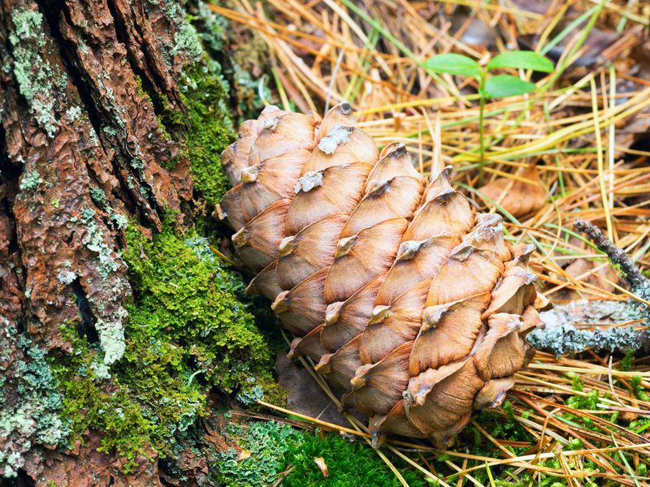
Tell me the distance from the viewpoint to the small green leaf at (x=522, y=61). ~27.2 centimeters
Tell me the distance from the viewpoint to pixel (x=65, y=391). ~20.5 centimeters
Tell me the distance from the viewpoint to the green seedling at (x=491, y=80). ~29.0 centimeters
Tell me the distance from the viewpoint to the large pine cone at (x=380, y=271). ~21.4 centimeters
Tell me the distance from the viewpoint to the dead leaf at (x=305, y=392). ~23.9 centimeters
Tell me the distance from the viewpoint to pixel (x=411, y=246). ~21.0 centimeters
